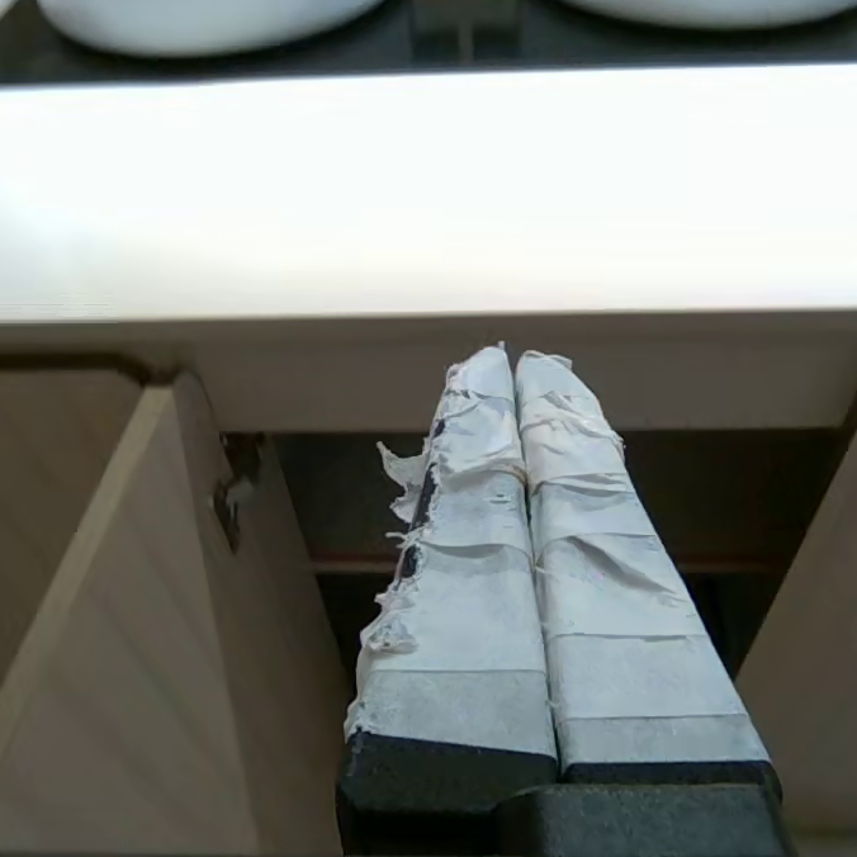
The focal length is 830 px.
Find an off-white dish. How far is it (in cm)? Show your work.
Location: (146, 10)
Opposite edges: (45, 10), (365, 10)
Apparent span = 365 − 45 = 320 px
Physical span ≈ 25.5 cm
Distance from the camera = focal length × physical span ÷ apparent span = 830 × 25.5 ÷ 320 = 66.1 cm
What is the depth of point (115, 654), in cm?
40.9
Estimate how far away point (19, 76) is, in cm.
64.3
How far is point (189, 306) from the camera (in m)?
0.446
